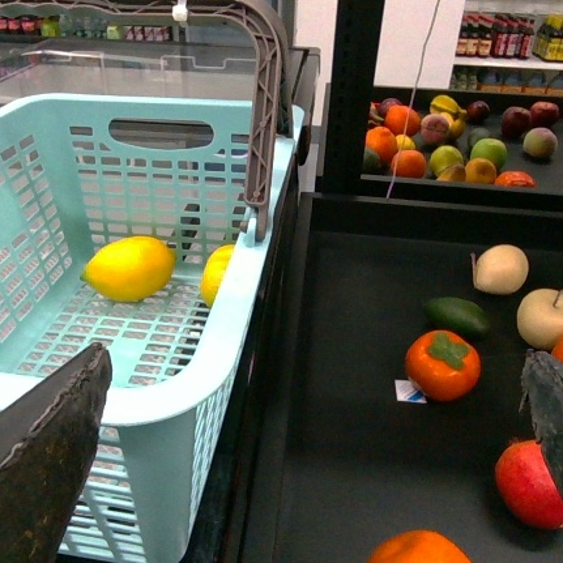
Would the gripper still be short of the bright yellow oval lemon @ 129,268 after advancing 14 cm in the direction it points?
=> Yes
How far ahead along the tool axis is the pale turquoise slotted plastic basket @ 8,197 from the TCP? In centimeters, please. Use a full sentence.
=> Ignoring sideways offset, the pale turquoise slotted plastic basket @ 8,197 is ahead of the fingertips along the gripper's pointing direction by 35.2 cm.
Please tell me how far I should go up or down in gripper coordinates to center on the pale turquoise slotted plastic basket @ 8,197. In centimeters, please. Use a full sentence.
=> For the arm to point straight at the pale turquoise slotted plastic basket @ 8,197, its up/down shift in the tool frame is 11.9 cm down.
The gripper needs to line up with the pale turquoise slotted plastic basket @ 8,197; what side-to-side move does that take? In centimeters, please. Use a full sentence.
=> Centering the tool tip on the pale turquoise slotted plastic basket @ 8,197 calls for a sideways translation of 24.3 cm to the left.
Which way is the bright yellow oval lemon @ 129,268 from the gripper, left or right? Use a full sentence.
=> To center on the bright yellow oval lemon @ 129,268, the arm must translate left.
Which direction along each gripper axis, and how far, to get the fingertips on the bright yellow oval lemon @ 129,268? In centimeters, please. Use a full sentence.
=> In the end effector's own frame, reaching the bright yellow oval lemon @ 129,268 takes a move of 14.1 cm to the left, 18.9 cm down and 34.6 cm forward.
